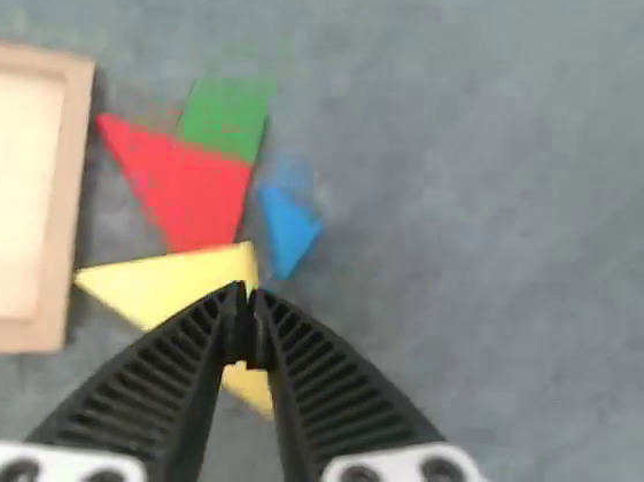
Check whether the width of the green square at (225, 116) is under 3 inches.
Yes.
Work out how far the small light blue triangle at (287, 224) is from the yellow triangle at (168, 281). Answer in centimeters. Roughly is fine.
About 6 centimeters.
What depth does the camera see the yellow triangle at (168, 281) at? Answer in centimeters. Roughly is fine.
21 centimeters from the camera.
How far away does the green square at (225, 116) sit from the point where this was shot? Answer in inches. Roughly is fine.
It's about 10 inches away.
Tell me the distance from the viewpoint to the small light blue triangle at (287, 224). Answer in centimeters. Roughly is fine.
That's 23 centimeters.
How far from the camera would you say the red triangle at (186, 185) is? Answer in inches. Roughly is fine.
About 9 inches.
